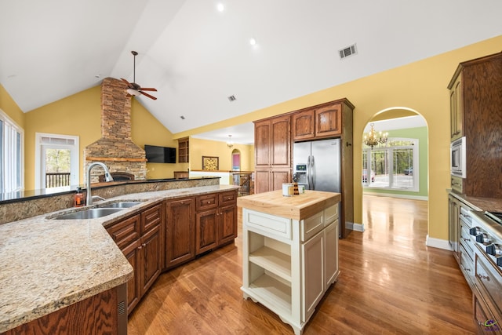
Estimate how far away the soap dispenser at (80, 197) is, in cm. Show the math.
Endpoints: (79, 186), (79, 206)
Physical size: about 19.1 cm
Apparent size = 206 - 186 = 20 px
Focal length: about 190 px
Depth = focal length * physical size / apparent size = 190 * 19.1 / 20 = 181.5 cm
